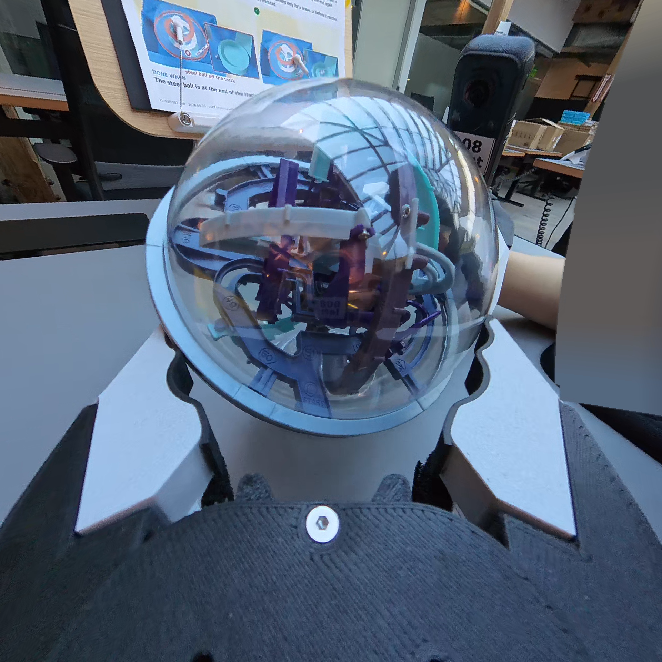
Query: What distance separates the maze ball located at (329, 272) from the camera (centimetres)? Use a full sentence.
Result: In this image, the depth of the maze ball located at (329, 272) is roughly 9.6 centimetres.
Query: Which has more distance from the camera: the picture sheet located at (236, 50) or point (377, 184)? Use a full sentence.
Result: Measured from the camera, the farther of point (377, 184) and the picture sheet located at (236, 50) is the picture sheet located at (236, 50).
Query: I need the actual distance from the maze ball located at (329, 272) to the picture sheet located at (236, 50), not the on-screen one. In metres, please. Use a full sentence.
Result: The segment joining the maze ball located at (329, 272) and the picture sheet located at (236, 50) has a length of 0.423 metres.
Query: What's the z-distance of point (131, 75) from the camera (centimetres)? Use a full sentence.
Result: Point (131, 75) lies at roughly 29.5 centimetres from the camera.
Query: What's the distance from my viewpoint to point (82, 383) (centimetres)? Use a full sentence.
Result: The estimated depth of point (82, 383) from the camera is 20.6 centimetres.
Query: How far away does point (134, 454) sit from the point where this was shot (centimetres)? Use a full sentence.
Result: From where the picture was taken, point (134, 454) is about 6.6 centimetres away.
